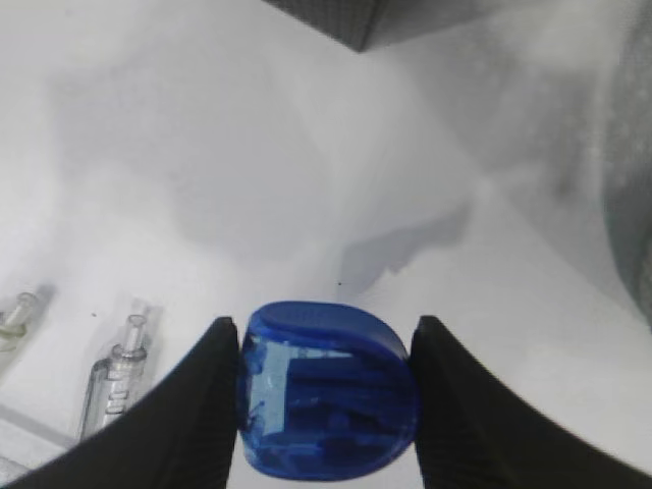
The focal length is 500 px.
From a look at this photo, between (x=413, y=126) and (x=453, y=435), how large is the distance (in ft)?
0.283

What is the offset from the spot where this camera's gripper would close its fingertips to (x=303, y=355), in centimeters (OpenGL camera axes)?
(-0.4, -0.2, 1.5)

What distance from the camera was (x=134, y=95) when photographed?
14.2 centimetres

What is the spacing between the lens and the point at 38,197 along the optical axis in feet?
0.489

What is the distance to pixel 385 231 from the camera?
0.491ft

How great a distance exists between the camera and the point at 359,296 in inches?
6.09

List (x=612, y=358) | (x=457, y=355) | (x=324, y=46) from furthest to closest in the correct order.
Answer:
(x=612, y=358) → (x=324, y=46) → (x=457, y=355)

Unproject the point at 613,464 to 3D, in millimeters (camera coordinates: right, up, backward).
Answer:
(36, -30, -64)

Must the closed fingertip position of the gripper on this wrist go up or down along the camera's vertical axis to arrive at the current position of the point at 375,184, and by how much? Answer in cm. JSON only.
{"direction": "up", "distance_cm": 3.7}

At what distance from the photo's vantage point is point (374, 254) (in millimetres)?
151

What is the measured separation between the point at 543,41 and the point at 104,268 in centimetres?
14.3

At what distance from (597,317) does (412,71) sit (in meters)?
0.094

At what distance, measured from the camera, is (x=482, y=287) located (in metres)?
0.153

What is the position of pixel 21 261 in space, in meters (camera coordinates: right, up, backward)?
(-0.093, -0.011, -0.154)

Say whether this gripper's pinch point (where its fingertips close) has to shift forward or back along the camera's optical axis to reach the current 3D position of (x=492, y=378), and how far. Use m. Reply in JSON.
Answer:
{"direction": "back", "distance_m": 0.032}

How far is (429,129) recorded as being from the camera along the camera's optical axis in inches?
5.60

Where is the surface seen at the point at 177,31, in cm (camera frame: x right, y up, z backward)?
(-4.1, 5.3, -13.7)

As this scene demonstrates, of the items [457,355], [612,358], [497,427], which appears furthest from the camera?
[612,358]

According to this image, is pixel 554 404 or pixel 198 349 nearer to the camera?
pixel 198 349

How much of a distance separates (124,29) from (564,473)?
14.1 cm

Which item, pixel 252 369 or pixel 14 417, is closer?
pixel 252 369

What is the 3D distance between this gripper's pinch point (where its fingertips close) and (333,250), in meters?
0.035

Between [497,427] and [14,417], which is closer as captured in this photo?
[497,427]

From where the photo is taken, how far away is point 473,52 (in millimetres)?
137

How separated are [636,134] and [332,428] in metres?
0.115

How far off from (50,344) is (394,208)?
0.384ft

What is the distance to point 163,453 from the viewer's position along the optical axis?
6.7 cm
